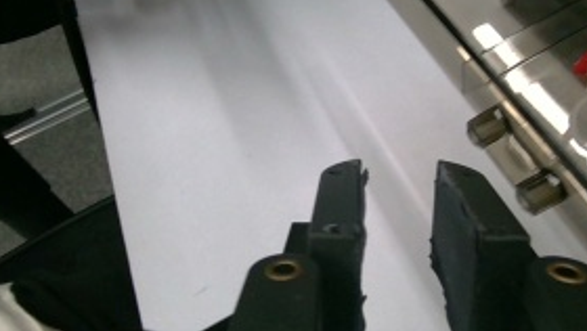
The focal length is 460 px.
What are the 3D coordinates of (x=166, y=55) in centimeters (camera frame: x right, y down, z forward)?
(-8.2, -7.2, 31.2)

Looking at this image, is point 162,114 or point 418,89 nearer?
point 418,89

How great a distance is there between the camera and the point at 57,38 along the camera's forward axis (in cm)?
150.6

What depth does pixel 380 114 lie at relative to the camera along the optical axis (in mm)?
242

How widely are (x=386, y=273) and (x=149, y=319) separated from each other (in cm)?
11.3

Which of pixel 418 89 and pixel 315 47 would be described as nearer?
pixel 418 89

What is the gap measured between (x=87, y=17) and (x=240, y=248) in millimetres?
230

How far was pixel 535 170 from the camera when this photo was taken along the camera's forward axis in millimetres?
120

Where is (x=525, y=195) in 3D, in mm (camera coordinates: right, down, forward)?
(64, 8, 118)

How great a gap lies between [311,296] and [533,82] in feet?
0.689

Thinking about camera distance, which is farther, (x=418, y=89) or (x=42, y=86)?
(x=42, y=86)

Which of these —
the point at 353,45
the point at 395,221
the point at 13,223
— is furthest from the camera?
the point at 13,223

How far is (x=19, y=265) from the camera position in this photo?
0.495 meters

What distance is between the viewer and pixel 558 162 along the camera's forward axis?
0.111 m

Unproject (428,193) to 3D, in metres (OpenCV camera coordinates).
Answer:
(0.065, 0.014, 0.213)

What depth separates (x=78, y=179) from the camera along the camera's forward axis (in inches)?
47.33

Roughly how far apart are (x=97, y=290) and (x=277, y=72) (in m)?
0.217

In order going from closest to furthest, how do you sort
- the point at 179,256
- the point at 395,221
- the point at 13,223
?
1. the point at 395,221
2. the point at 179,256
3. the point at 13,223

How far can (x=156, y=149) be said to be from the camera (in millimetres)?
275

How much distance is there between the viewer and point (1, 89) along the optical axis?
4.817 ft

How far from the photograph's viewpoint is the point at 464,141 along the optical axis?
21.9 cm

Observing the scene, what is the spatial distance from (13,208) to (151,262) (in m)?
0.337

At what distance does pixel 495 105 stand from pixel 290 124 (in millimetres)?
139
